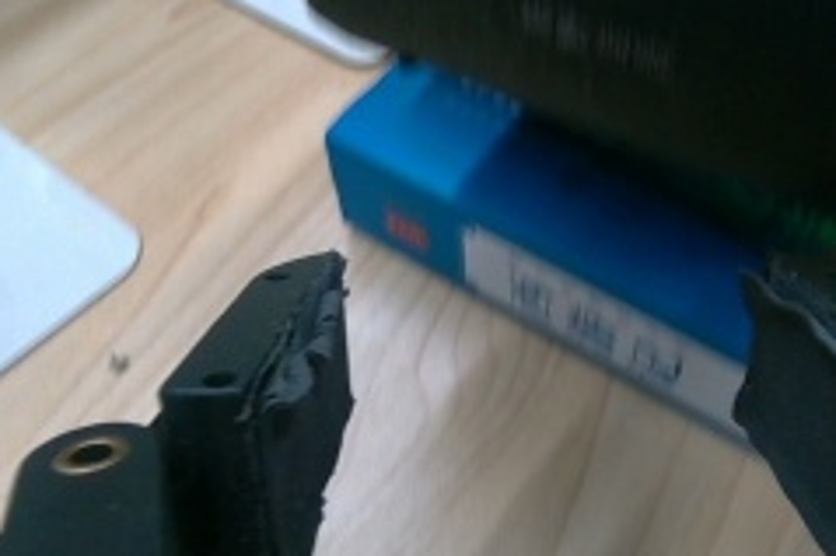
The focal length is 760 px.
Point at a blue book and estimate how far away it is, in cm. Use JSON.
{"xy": [547, 260], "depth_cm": 13.6}
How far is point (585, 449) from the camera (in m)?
0.14
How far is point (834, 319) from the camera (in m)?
0.09
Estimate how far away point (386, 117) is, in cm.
15.1
